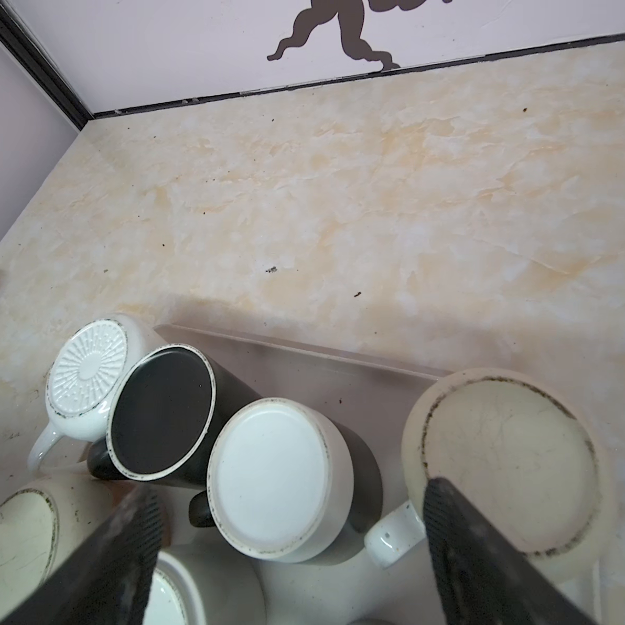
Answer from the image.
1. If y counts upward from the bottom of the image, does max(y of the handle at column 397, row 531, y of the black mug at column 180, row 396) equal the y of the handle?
no
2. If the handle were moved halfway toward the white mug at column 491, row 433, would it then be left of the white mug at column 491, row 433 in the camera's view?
yes
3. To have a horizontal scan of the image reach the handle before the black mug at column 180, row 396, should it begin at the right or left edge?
right
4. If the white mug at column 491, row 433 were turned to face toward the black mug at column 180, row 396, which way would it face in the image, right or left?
left
